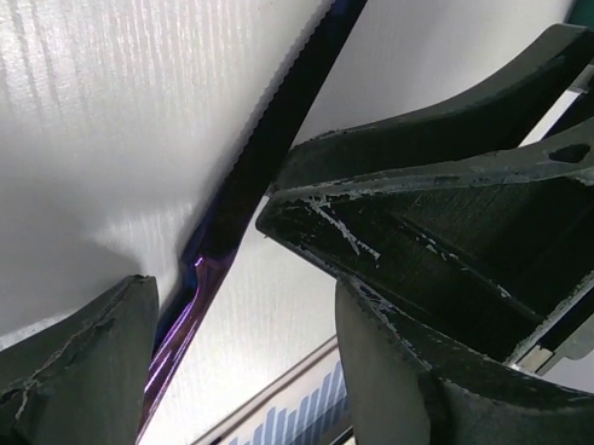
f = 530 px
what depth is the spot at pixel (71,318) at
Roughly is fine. Roughly 11 cm.
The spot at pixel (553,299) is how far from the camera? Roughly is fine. Depth: 16 cm.
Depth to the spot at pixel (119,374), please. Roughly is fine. Looks like 11 cm.
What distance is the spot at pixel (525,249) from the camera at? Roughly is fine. 16 cm or so.
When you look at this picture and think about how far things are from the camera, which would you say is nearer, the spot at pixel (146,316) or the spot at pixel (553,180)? The spot at pixel (146,316) is the nearer one.
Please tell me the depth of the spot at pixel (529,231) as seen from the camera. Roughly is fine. Estimated at 16 cm.
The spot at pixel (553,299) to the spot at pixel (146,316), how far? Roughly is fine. Roughly 11 cm in a straight line.
